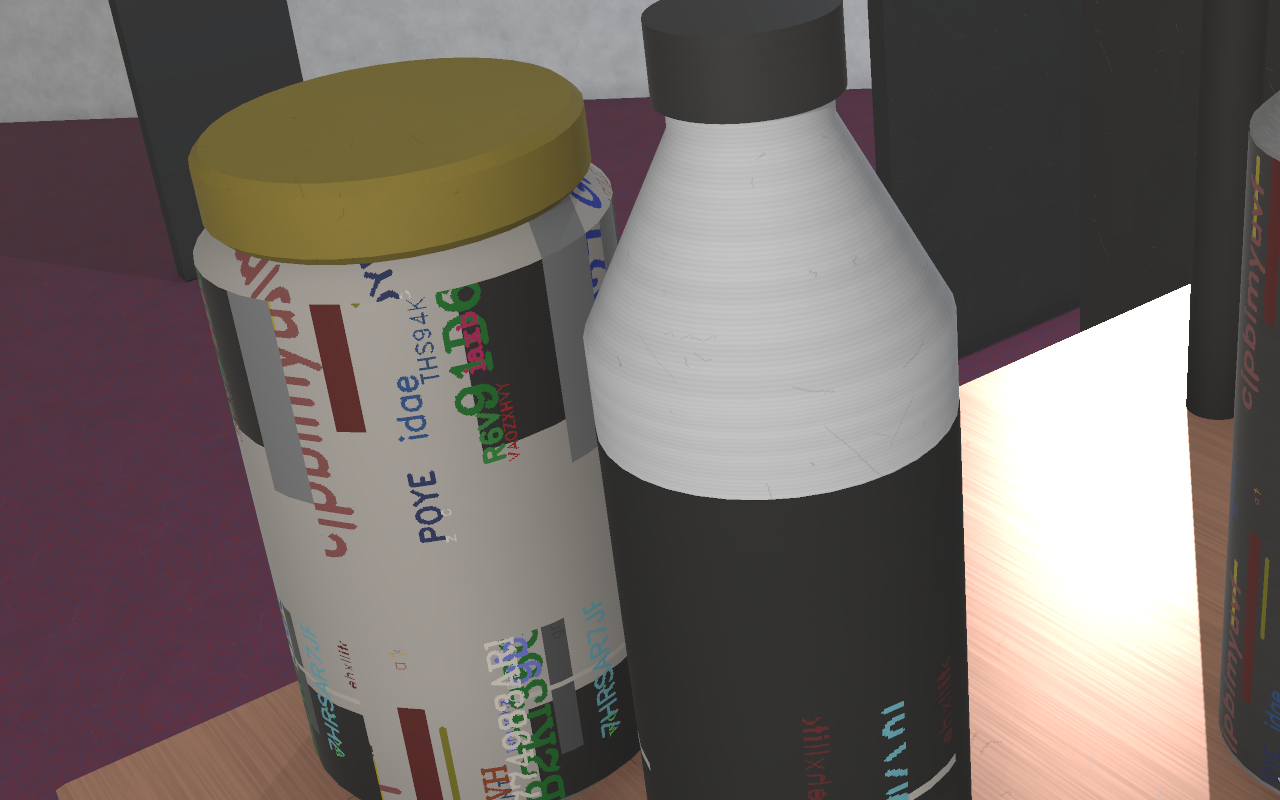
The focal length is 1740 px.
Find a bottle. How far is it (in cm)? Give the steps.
Pixel: (779, 434)
Opposite edges: (593, 406), (958, 395)
Size in the image = √((958 − 593)² + (406 − 395)²) = 365 px
True size ≈ 5.8 cm
Depth = focal length × true size / size in the image = 1740 × 5.8 / 365 = 27.6 cm
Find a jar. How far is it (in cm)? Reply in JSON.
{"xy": [425, 418], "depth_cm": 30.6}
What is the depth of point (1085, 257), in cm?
214.7
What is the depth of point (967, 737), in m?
0.309
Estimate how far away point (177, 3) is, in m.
3.003
